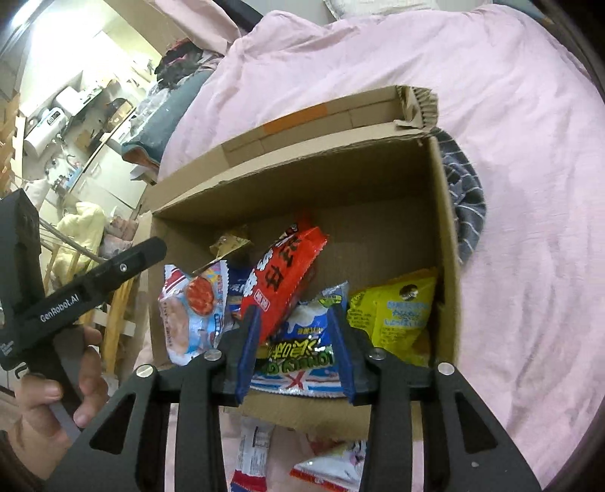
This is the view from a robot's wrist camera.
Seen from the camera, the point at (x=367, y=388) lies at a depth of 0.06m.
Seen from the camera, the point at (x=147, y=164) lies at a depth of 0.44m.
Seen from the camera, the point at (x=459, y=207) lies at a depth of 0.18m.
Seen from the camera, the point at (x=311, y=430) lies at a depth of 0.12m.
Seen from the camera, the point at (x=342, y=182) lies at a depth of 0.18m.
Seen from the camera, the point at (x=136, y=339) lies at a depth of 1.20m.
